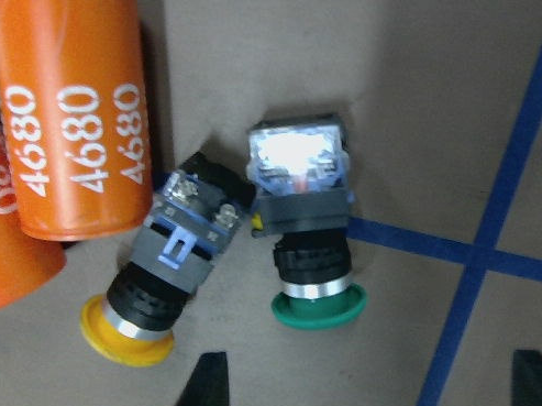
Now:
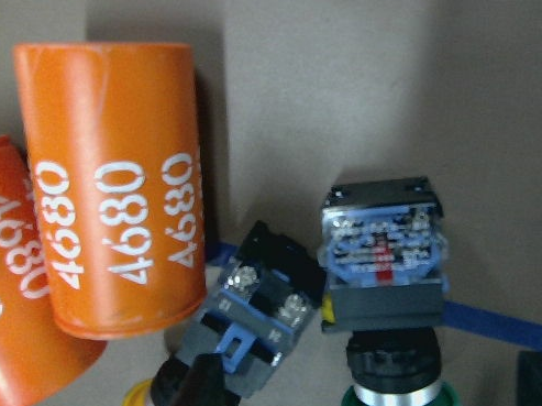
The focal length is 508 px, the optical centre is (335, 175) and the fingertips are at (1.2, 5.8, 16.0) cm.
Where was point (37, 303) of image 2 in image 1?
[5, 218]
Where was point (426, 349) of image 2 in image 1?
[337, 248]
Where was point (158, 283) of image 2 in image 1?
[113, 193]
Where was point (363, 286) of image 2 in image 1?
[284, 195]
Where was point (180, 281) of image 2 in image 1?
[131, 193]
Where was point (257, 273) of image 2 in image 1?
[196, 186]
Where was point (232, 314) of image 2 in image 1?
[176, 219]
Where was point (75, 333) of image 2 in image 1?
[41, 237]
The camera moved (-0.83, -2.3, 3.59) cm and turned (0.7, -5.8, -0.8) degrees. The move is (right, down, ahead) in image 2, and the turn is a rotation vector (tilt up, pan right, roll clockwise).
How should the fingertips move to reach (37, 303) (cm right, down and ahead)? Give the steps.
In image 1: (5, 218)
Lens distortion: small
Without the rotation = (5, 218) rotated by (-0.7, 5.8, 0.8) degrees = (73, 218)
Shift in y = 218 - 303 = -85 px
Pixels from centre = 218 - 175 = 43 px
Depth = (focal length × move down - pixels from centre × move ahead) / shift = (508 × (-2.3) - 43 × 3.59) / (-85) = (-1168.4 - 154.37) / (-85) = -1322.77 / (-85) = 15.6 cm
Right of the camera = (x - centre x) × depth / focal length = (37 - 335) × 15.6 / 508 = -9.2 cm
Down from the camera = (y - centre y) × depth / focal length = (303 - 175) × 15.6 / 508 = 3.9 cm
From the fingertips = (right, down, depth) - fingertips = (-9.2, 3.9, 15.6) - (1.2, 5.8, 16.0) = (-10.4, -1.9, -0.4) cm
Between the fingers? no
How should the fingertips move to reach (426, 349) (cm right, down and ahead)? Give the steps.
In image 1: (337, 248)
Lens distortion: small
Without the rotation = (337, 248) rotated by (-0.7, 5.8, 0.8) degrees = (388, 255)
Shift in y = 255 - 349 = -94 px
Pixels from centre = 255 - 175 = 80 px
Depth = (focal length × move down - pixels from centre × move ahead) / shift = (508 × (-2.3) - 80 × 3.59) / (-94) = (-1168.4 - 287.2) / (-94) = -1455.6 / (-94) = 15.5 cm
Right of the camera = (x - centre x) × depth / focal length = (426 - 335) × 15.5 / 508 = 2.8 cm
Down from the camera = (y - centre y) × depth / focal length = (349 - 175) × 15.5 / 508 = 5.3 cm
From the fingertips = (right, down, depth) - fingertips = (2.8, 5.3, 15.5) - (1.2, 5.8, 16.0) = (1.6, -0.5, -0.5) cm
Between the fingers? yes
